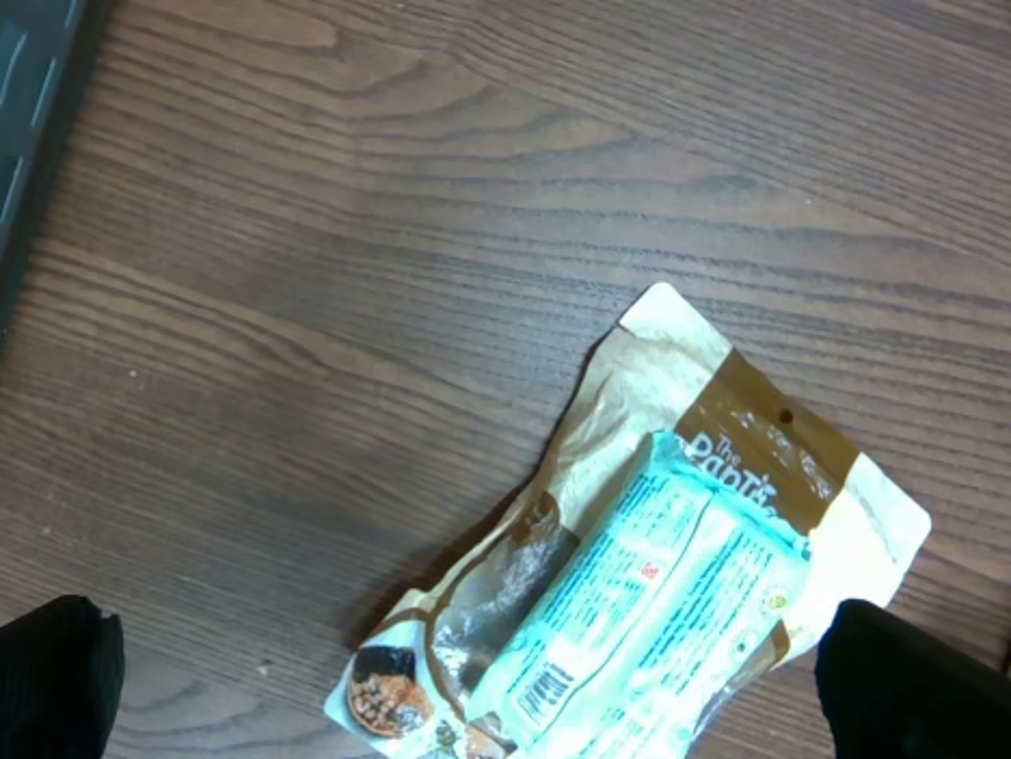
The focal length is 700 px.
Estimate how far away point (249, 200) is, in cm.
29.4
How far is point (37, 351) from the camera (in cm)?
29.7
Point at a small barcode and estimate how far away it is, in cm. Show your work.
Location: (545, 693)
Edges: (528, 716), (561, 671)
Apparent size = √((561 - 528)² + (716 - 671)²) = 56 px
True size ≈ 2.1 cm
Distance = focal length × true size / apparent size = 700 × 2.1 / 56 = 26.2 cm
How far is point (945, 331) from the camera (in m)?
0.301
